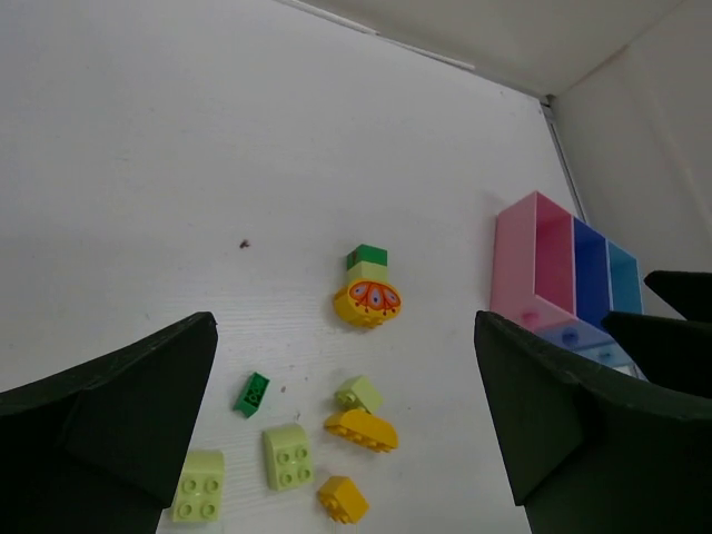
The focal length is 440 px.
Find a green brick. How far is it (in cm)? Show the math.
Location: (287, 451)
Endpoints: (283, 426), (292, 488)
Apparent size = sqrt((292 - 283)**2 + (488 - 426)**2) = 63 px
Actual size ~ 4.9 cm
Depth = focal length * actual size / apparent size = 440 * 4.9 / 63 = 34.2 cm
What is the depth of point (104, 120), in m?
0.39
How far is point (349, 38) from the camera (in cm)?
60.6
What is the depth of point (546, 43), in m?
0.75
